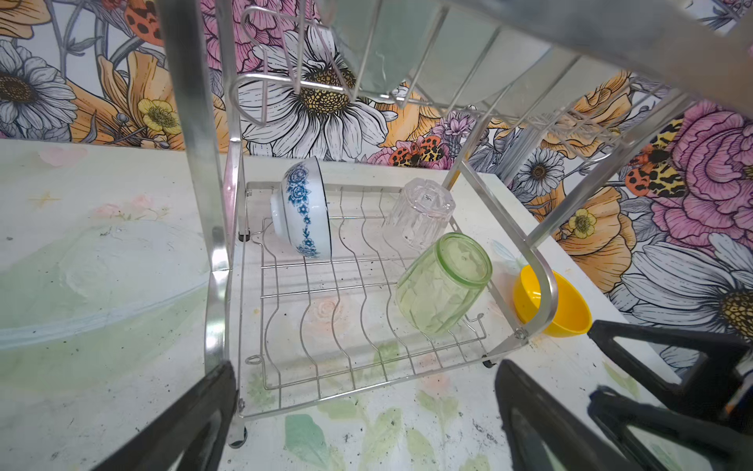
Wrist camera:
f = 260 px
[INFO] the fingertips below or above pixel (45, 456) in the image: Above.
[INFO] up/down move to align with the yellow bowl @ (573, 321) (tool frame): Down: 212 mm.
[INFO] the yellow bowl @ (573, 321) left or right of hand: Right.
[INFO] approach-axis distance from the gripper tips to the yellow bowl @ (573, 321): 234 mm.
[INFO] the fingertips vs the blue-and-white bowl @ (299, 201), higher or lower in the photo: Lower.
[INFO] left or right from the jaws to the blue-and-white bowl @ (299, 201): Left.
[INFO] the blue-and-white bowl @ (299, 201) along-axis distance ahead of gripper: 190 mm.
